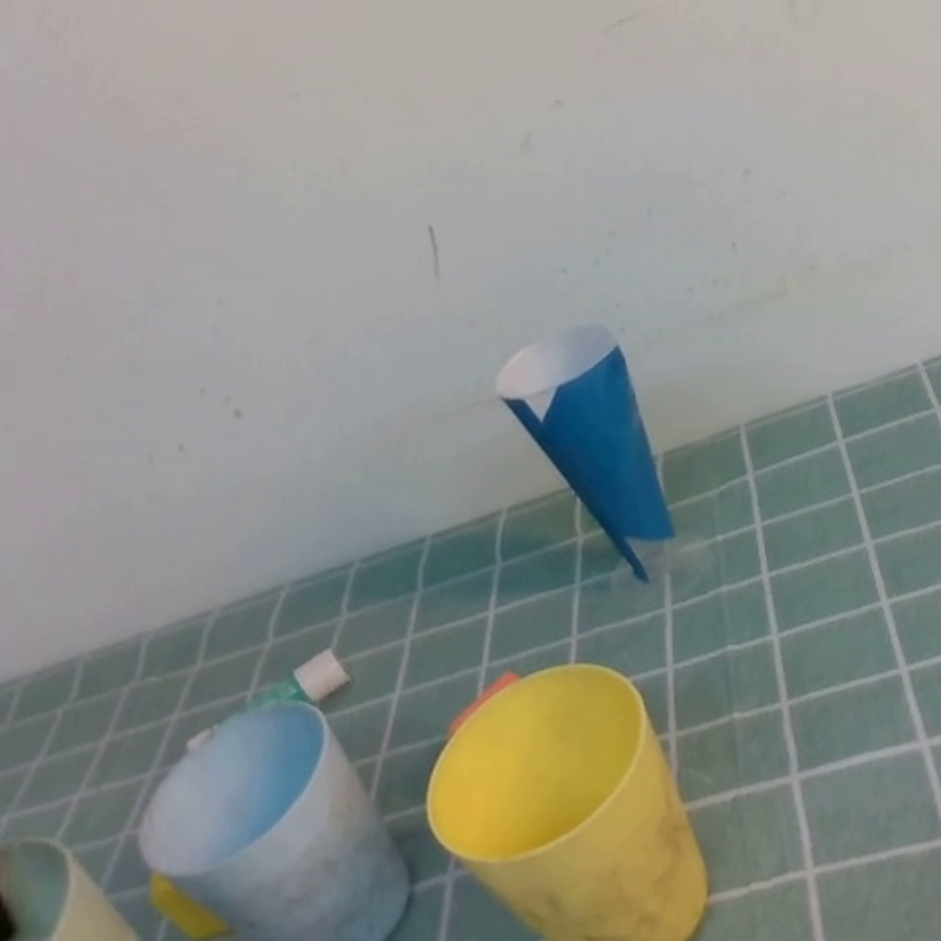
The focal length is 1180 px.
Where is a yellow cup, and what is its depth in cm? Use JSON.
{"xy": [567, 804], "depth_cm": 42.5}
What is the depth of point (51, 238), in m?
0.582
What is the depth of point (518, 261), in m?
0.584
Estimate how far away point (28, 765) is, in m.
0.648
